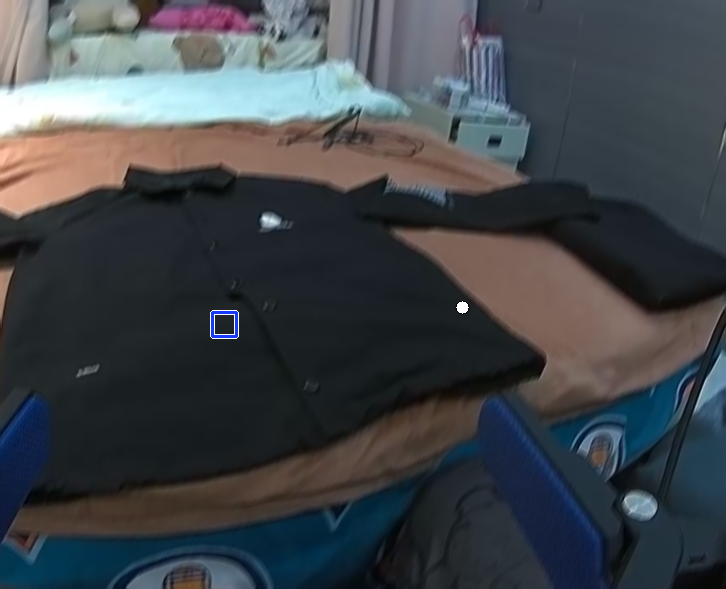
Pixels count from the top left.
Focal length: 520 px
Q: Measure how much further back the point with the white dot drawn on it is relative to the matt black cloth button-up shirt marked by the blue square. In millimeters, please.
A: 84
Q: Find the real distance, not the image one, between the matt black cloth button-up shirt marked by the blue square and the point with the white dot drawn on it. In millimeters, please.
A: 242
